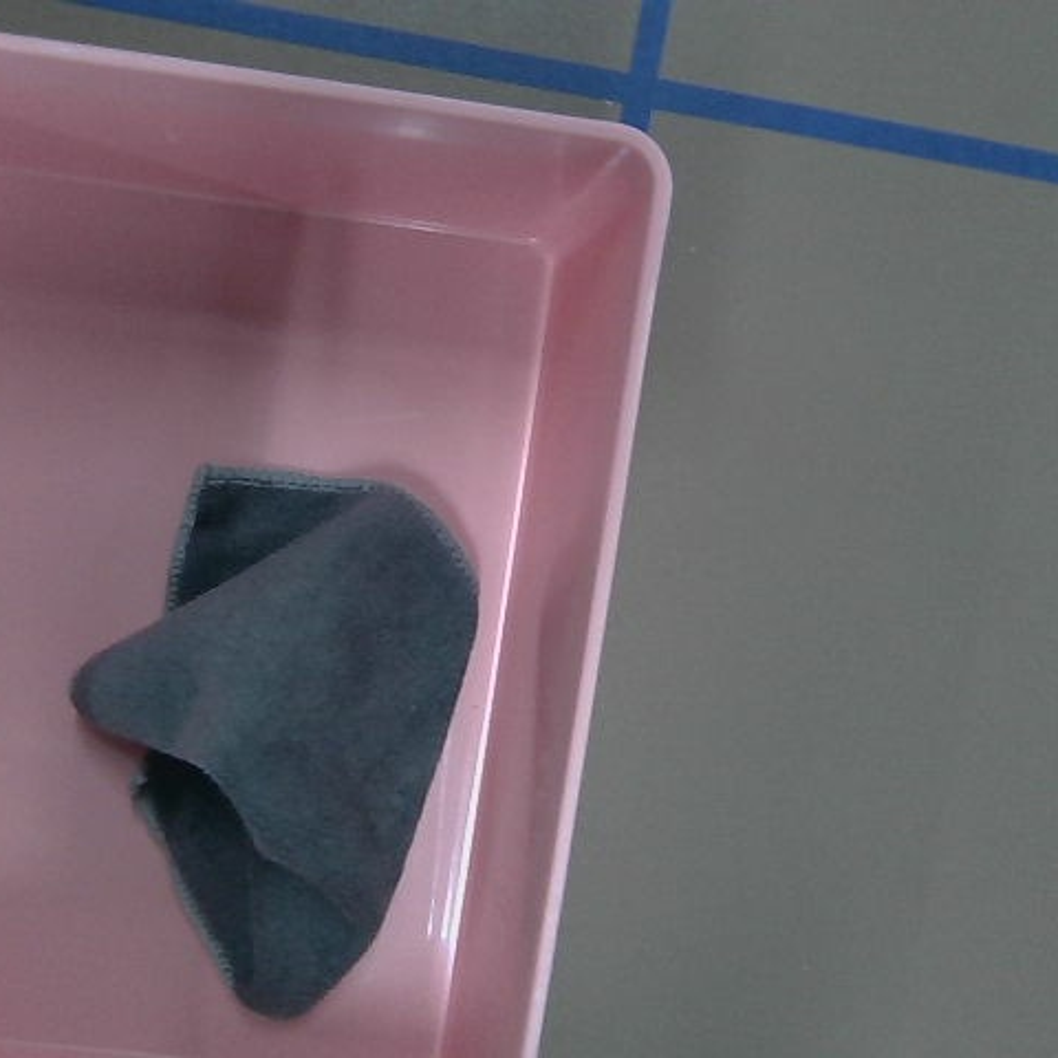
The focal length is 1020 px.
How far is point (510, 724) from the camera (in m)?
0.346
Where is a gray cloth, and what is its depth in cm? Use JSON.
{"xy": [289, 693], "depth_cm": 30.7}
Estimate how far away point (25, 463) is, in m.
0.347
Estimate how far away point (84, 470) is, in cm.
34.8
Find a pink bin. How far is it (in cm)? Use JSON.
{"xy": [40, 276], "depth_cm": 34.1}
